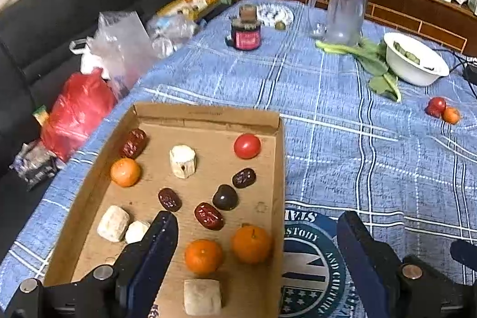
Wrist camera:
Query: On screen, must the tomato at <247, 145> move down or up to reach the orange at <250, 242>?
Result: down
Query: Is the orange at <250, 242> too wide to grasp if the fingers open to 5 cm? (Y/N)
Result: N
